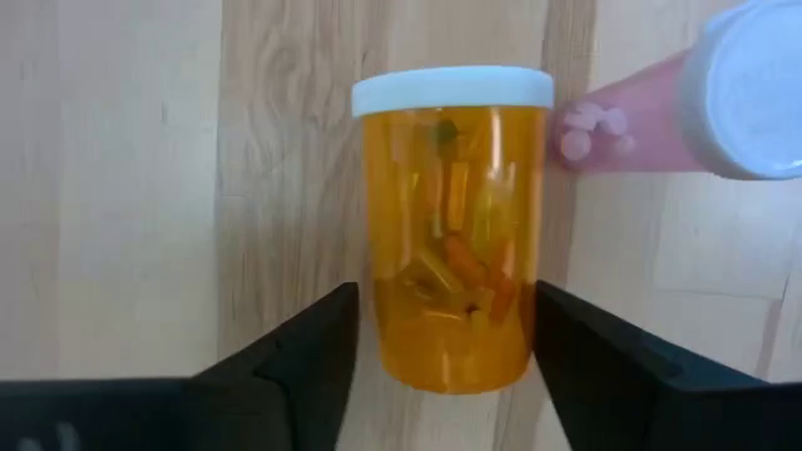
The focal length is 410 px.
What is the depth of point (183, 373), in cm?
11.9
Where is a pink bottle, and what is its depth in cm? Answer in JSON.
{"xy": [652, 107], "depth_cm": 7.7}
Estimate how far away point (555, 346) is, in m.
0.089
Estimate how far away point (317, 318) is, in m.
0.081
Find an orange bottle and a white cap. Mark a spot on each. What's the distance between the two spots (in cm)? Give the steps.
Orange bottle: at (453, 226), depth ~ 8.5 cm
White cap: at (751, 85), depth ~ 5.8 cm
Gap in the image plane ~ 4.5 cm
Depth gap = 8.5 - 5.8 = 2.7 cm
Total distance = sqrt(gap in the image plane**2 + depth gap**2) = sqrt(4.5**2 + 2.7**2) = 5.2 cm
